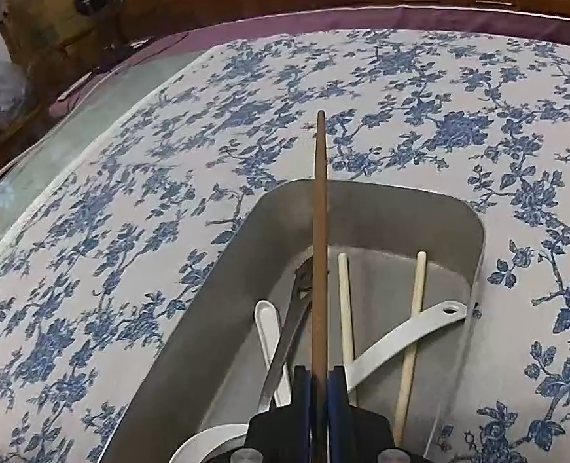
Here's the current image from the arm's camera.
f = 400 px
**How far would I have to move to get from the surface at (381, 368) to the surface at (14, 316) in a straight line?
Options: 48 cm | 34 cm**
34 cm

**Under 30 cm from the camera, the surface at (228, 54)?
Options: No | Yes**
No

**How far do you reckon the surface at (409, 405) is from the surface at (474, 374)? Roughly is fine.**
4 cm

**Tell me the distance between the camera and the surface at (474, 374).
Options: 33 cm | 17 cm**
17 cm

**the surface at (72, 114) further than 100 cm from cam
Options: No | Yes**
No

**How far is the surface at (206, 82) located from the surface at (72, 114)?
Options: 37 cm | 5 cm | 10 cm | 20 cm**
37 cm

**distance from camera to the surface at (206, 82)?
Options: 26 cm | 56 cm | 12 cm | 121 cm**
56 cm

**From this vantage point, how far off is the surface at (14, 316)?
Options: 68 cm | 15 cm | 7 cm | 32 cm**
32 cm

